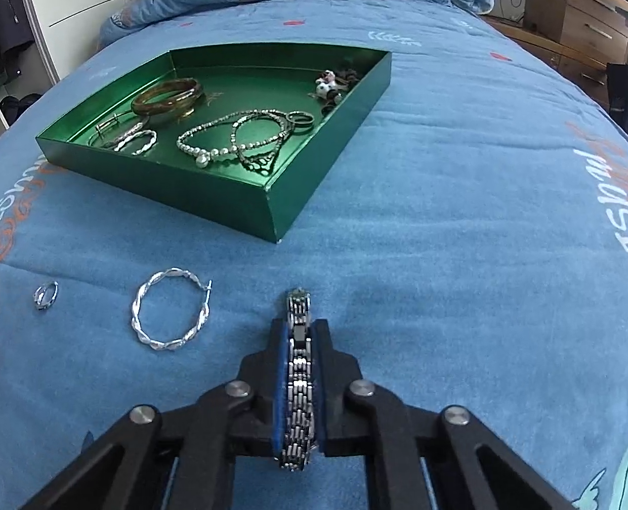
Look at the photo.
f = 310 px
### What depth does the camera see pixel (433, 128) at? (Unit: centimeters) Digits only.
20.6

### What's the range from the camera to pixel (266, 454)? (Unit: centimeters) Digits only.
6.1

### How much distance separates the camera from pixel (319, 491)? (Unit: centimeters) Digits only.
8.3

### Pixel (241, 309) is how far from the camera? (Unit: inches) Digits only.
5.0

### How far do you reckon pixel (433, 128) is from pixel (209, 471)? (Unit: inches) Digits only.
9.3

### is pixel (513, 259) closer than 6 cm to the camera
no

